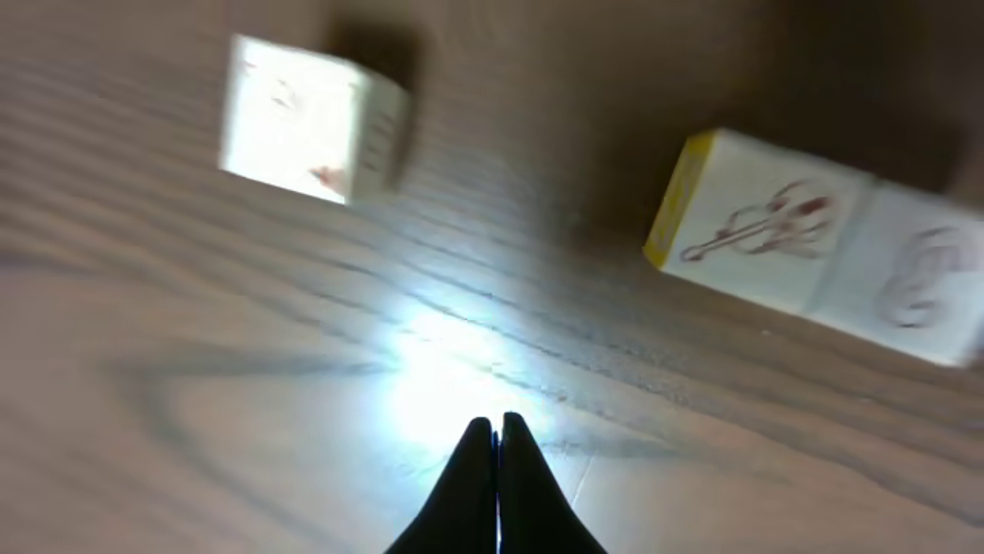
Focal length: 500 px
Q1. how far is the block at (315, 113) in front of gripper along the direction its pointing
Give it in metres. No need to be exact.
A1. 0.05 m

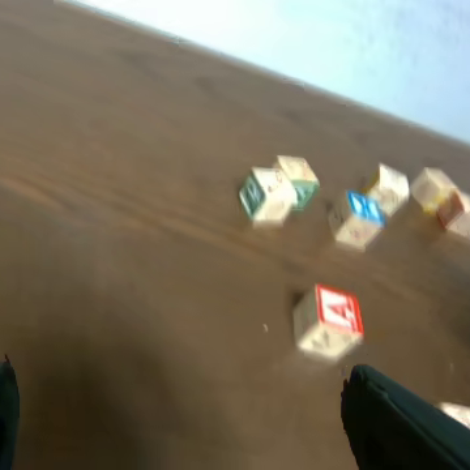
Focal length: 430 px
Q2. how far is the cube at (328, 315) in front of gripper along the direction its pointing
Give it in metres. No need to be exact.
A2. 0.13 m

